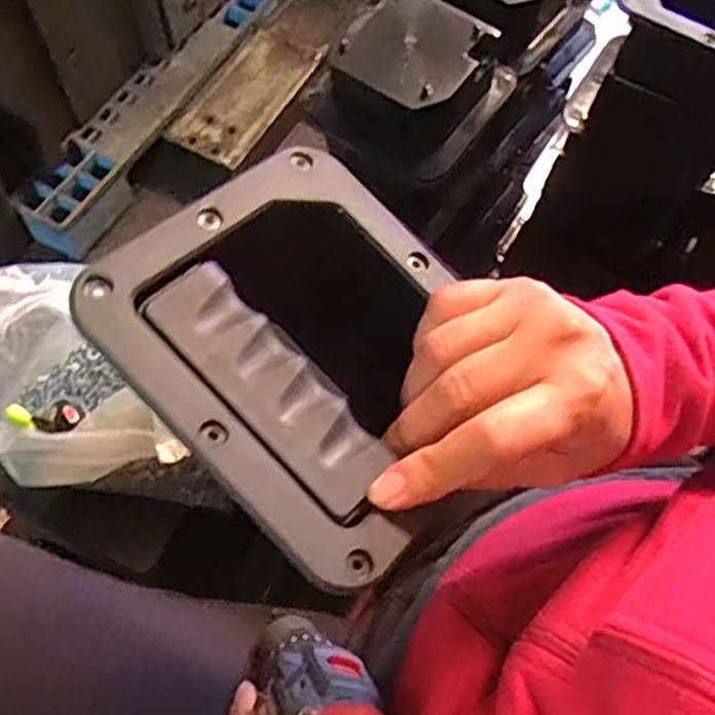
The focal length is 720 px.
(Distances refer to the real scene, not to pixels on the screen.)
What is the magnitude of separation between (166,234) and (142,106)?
3.007 feet

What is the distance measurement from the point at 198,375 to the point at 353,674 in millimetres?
195

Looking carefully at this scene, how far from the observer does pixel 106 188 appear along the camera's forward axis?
1.045 meters

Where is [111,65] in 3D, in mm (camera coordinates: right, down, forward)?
(-351, -417, 1032)

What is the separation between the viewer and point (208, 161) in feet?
3.508

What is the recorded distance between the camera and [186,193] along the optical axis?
1.080 meters

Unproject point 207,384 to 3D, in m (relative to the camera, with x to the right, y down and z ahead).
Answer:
(-0.052, 0.009, 0.250)

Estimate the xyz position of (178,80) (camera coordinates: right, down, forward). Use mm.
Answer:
(-276, -426, 1114)

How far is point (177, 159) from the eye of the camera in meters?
1.082

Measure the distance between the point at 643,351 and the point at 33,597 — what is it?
0.373 meters

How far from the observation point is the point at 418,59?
0.558m

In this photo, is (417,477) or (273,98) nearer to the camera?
(417,477)

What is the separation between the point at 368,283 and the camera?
2.311 ft

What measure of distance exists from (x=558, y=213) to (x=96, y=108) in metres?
0.684

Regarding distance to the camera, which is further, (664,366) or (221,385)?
(664,366)

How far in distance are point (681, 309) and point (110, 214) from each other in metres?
0.914

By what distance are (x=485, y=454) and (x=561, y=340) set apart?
52 mm

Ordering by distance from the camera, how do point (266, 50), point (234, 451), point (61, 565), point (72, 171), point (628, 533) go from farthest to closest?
1. point (266, 50)
2. point (72, 171)
3. point (61, 565)
4. point (628, 533)
5. point (234, 451)

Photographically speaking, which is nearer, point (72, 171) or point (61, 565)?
point (61, 565)

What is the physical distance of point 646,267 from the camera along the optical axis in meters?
0.756

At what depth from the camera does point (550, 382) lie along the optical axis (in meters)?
0.249

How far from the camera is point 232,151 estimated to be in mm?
1064

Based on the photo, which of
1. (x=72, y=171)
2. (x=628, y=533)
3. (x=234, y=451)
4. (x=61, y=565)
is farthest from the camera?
(x=72, y=171)
